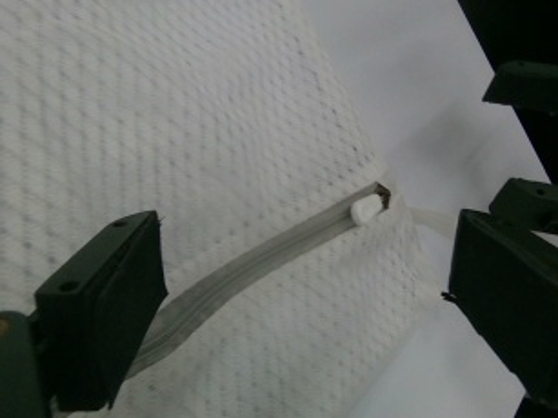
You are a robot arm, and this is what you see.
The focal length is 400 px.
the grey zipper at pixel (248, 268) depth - 15.3 centimeters.
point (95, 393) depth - 6.4 centimeters.
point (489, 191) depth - 28.3 centimeters.
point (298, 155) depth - 18.4 centimeters.
